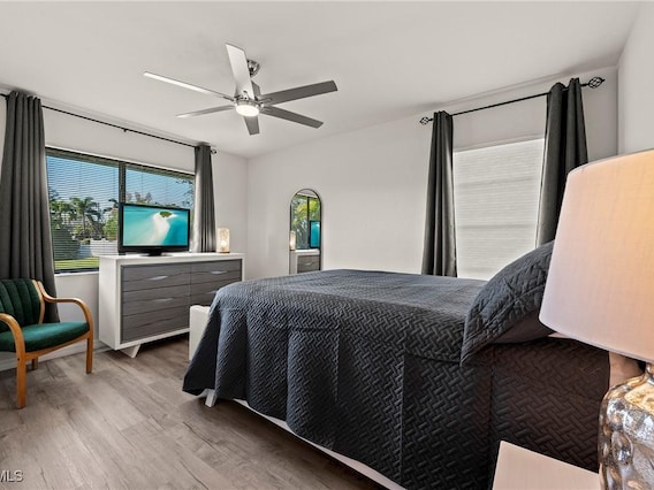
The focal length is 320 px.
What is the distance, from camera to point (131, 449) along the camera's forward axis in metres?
1.73

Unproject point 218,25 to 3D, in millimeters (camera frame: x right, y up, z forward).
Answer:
(-672, 1348, 1963)

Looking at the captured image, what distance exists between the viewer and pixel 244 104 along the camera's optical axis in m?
2.32

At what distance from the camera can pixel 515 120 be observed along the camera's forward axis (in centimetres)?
302

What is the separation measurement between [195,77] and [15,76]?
146 cm

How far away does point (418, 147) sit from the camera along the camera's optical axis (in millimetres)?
3523

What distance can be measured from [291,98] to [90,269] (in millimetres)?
2904

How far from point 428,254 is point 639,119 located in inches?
67.7

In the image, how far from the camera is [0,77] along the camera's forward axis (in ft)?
8.31

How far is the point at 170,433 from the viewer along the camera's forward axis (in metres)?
1.89

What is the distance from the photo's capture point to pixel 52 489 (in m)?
1.45

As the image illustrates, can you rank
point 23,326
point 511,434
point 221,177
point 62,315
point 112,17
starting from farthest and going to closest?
1. point 221,177
2. point 62,315
3. point 23,326
4. point 112,17
5. point 511,434

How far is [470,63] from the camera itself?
247cm

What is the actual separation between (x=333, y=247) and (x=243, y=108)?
2.22 meters

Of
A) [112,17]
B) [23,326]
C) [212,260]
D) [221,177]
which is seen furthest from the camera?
[221,177]

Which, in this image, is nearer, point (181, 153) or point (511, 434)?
point (511, 434)

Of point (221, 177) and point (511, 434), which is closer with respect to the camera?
point (511, 434)

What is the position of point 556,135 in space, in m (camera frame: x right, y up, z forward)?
(1.82, 0.88, 2.67)

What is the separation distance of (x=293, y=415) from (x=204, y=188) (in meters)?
3.49

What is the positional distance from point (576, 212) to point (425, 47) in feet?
7.10

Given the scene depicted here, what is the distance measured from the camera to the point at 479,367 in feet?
3.92

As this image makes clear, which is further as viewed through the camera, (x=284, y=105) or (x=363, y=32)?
(x=284, y=105)

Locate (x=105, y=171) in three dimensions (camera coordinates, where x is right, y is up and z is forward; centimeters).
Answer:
(-248, 82, 351)
